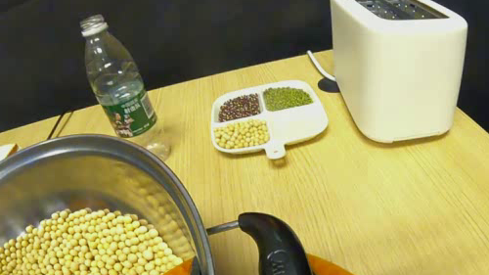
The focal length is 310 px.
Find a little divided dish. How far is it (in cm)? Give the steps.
Location: (275, 116)
Edges: (209, 134), (324, 110)
Apparent size = sqrt((324 - 209)^2 + (134 - 110)^2) = 117 px
Physical size ≈ 16.1 cm
Depth = focal length * physical size / apparent size = 310 * 16.1 / 117 = 42.7 cm
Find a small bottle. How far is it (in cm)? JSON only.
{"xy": [113, 75], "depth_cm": 34.1}
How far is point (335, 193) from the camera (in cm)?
31.8
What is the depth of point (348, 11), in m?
0.34
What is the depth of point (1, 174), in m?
0.20
